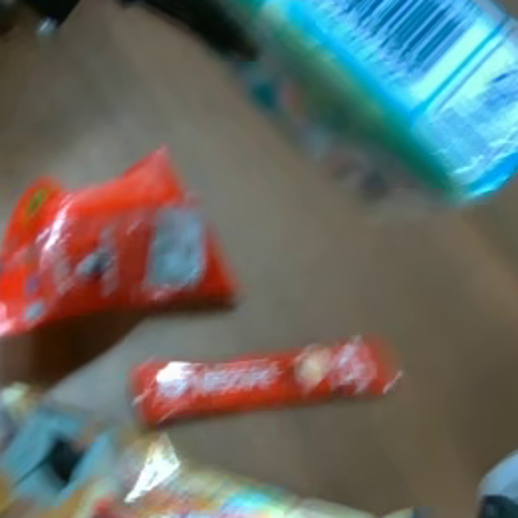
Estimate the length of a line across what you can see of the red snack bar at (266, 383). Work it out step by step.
Actual size ≈ 2.8 cm
Opposite edges: (263, 356), (269, 406)
Size in the image = √((269 - 263)² + (406 - 356)²) = 50 px
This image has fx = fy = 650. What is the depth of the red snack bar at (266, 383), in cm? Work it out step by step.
Distance = focal length × actual size / size in the image = 650 × 2.8 / 50 = 36.4 cm
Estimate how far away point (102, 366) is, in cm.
36.0
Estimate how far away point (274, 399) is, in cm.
36.3
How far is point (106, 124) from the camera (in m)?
0.481
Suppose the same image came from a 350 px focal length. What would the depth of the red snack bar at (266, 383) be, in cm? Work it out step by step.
Distance = focal length × actual size / size in the image = 350 × 2.8 / 50 = 19.6 cm
